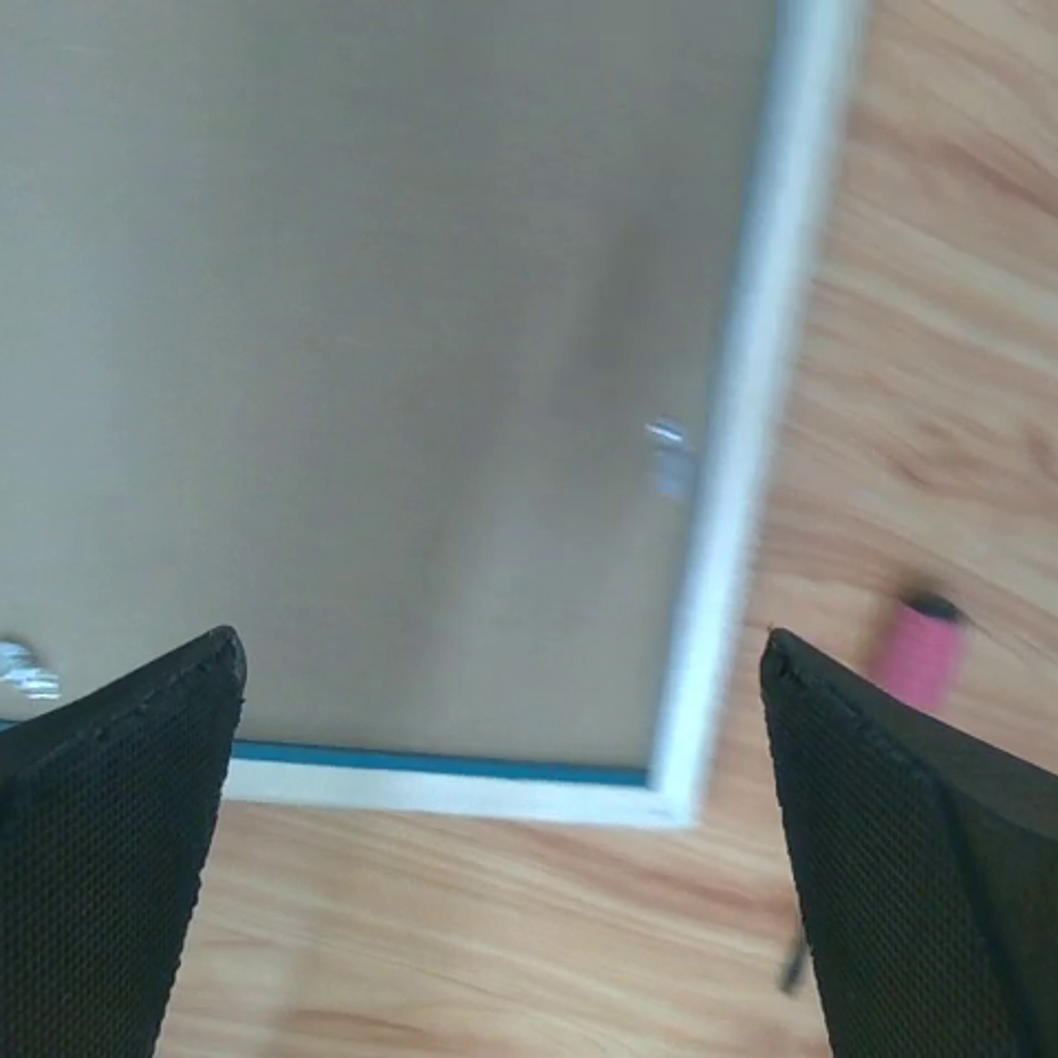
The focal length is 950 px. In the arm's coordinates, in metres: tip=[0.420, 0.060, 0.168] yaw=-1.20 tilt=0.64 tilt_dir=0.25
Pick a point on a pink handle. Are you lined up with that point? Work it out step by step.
Pink handle: pixel (926, 649)
Where the gripper would land, going straight down: (478, 480)
Error right in the image ≈ 0.144 m
Error up in the image ≈ -0.057 m
Image right, in the arm's axes = (cos(yaw), sin(yaw)) = (cos(-1.20), sin(-1.20)) = (0.362, -0.932)
Image up, in the arm's axes = (-sin(yaw), cos(yaw)) = (0.932, 0.362)
Move = error right * image right + error up * image up = 0.144 * (0.362, -0.932) + (-0.057) * (0.932, 0.362) = (-0.001, -0.155) m
New position = tip + move = (0.420, 0.060) + (-0.001, -0.155) = (0.419, -0.095) m
Distance to move = sqrt((-0.001)^2 + (-0.155)^2) = 0.155 m
Lined up (within 0.02 m)? 0.155 >= 0.02, so no
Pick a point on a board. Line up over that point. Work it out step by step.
Board: pixel (186, 331)
Where the gripper would land, going straight down: (478, 480)
Error right in the image ≈ -0.083 m
Error up in the image ≈ 0.044 m
Image right, in the arm's axes = (cos(yaw), sin(yaw)) = (cos(-1.20), sin(-1.20)) = (0.362, -0.932)
Image up, in the arm's axes = (-sin(yaw), cos(yaw)) = (0.932, 0.362)
Move = error right * image right + error up * image up = -0.083 * (0.362, -0.932) + 0.044 * (0.932, 0.362) = (0.011, 0.093) m
New position = tip + move = (0.420, 0.060) + (0.011, 0.093) = (0.431, 0.153) m
Distance to move = sqrt(0.011^2 + 0.093^2) = 0.094 m
Already lined up (within 0.02 m)? 0.094 >= 0.02, so no
